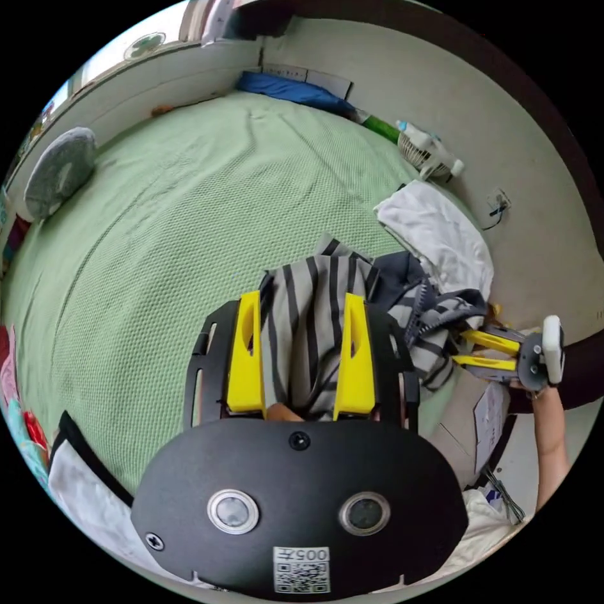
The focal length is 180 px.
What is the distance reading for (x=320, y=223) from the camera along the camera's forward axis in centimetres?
30.5

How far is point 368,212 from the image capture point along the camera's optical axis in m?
0.341

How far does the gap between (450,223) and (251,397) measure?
1.821ft

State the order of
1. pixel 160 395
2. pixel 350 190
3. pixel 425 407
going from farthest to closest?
pixel 350 190
pixel 425 407
pixel 160 395

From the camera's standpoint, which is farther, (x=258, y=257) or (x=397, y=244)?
(x=397, y=244)

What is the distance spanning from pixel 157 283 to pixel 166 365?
4.84 inches

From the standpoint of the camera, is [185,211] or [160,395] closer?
[160,395]

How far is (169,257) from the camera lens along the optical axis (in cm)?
23.9

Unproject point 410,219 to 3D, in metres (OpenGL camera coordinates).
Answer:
(0.231, 0.177, -0.323)

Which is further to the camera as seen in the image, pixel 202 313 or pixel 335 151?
pixel 335 151

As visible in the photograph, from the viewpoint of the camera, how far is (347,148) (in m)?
0.434

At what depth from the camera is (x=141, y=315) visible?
206 millimetres

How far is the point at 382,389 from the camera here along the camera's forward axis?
6.7 centimetres

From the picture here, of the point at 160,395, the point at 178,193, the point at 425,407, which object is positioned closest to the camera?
the point at 160,395

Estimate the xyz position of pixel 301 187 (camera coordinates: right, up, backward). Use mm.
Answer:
(-1, 233, -328)

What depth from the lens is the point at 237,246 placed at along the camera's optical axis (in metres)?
0.265

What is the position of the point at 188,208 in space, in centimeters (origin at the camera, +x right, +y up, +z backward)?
(-20.9, 17.3, -27.0)

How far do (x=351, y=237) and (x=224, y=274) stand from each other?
22.3cm

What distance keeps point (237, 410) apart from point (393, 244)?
0.374 meters

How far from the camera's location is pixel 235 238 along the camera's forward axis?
0.269m

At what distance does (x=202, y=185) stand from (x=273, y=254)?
22.8 cm

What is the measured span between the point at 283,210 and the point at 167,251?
0.210m

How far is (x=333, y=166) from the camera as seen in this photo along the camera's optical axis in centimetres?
38.2
